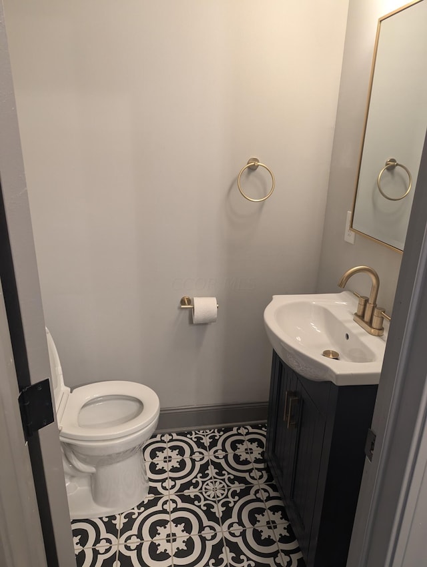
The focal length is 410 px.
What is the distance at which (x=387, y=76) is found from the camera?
1.49 m

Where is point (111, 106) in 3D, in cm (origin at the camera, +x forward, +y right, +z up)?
(174, -43, 75)

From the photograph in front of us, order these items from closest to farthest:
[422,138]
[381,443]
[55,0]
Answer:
[381,443]
[422,138]
[55,0]

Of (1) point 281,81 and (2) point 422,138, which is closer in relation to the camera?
(2) point 422,138

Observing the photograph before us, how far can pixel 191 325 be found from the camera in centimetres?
213

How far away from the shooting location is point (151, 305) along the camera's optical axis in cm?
206

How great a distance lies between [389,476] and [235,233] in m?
1.44

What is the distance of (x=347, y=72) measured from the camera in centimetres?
179

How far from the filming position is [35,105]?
1691 mm

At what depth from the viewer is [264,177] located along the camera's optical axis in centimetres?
195

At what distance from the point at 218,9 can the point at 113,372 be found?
1747mm

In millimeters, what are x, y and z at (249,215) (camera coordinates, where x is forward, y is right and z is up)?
(1996, 177, 329)

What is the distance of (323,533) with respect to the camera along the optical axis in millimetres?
1381

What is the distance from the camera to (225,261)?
205 cm

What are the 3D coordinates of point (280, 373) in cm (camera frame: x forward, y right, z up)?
(175, 29, -39)

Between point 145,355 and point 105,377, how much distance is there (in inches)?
9.5

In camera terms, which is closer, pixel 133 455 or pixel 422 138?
pixel 422 138

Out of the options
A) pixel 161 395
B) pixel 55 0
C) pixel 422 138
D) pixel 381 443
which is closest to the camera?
pixel 381 443

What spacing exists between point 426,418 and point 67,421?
1.50 meters

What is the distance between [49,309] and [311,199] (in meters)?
1.39

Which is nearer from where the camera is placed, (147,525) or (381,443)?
(381,443)

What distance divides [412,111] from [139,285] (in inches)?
53.0

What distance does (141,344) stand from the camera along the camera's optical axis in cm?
212
